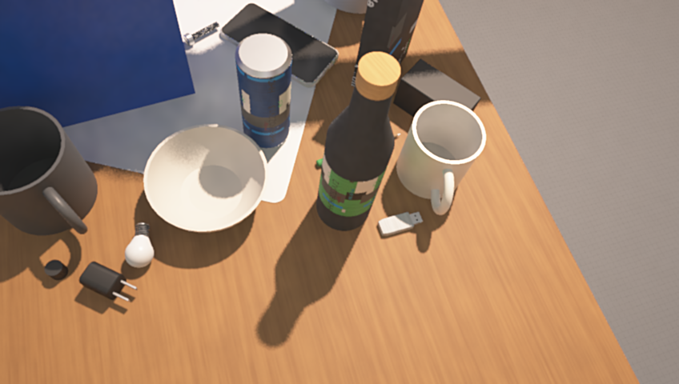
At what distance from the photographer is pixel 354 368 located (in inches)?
19.26

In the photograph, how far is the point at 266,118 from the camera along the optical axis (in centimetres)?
52.7

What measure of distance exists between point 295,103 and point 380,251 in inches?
8.28

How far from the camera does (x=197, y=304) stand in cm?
50.1

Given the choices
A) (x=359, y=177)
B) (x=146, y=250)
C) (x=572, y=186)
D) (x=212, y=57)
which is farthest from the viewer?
(x=572, y=186)

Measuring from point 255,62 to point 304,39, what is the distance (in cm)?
20.1

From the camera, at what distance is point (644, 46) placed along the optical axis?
174.6 centimetres

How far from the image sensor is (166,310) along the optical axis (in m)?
0.49

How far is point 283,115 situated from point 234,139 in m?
0.06

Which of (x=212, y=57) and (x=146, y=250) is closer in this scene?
(x=146, y=250)

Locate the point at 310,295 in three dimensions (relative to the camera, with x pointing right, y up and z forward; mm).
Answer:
(-30, -105, 516)

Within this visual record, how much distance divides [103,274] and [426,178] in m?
0.33

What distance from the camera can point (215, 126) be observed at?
542 mm

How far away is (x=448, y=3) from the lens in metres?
1.74

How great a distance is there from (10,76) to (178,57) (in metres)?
0.16

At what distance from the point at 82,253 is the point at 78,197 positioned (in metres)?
0.06

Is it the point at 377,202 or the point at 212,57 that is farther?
the point at 212,57

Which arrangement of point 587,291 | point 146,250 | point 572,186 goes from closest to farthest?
1. point 146,250
2. point 587,291
3. point 572,186

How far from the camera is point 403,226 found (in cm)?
55.3

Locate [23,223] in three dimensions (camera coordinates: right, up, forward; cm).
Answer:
(-30.2, -3.0, 48.7)

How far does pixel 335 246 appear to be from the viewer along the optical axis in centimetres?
54.2

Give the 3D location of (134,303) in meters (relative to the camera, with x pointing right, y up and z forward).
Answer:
(-0.199, -0.108, 0.495)
